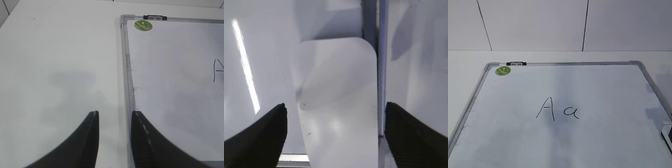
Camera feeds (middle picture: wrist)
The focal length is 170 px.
What lateral offset do the fingertips have to make up to be aligned with the eraser at x=337, y=101?
Answer:
With respect to the gripper tips, the lateral displacement of the eraser at x=337, y=101 is 2 mm right.
How far must the end effector move forward until its tips are level with the eraser at x=337, y=101?
Answer:
Ignoring sideways offset, the eraser at x=337, y=101 is ahead of the fingertips along the gripper's pointing direction by 11 mm.
